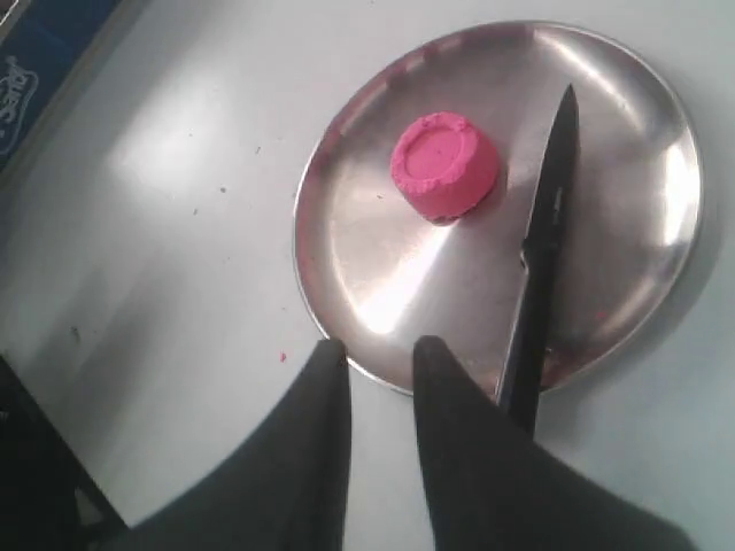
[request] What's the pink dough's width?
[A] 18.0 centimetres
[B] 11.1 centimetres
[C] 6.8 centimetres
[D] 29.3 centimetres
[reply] C
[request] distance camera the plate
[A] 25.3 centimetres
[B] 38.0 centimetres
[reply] B
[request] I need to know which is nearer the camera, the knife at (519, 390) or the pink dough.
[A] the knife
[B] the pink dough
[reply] A
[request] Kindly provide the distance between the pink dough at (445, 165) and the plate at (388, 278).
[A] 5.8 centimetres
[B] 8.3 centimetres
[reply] B
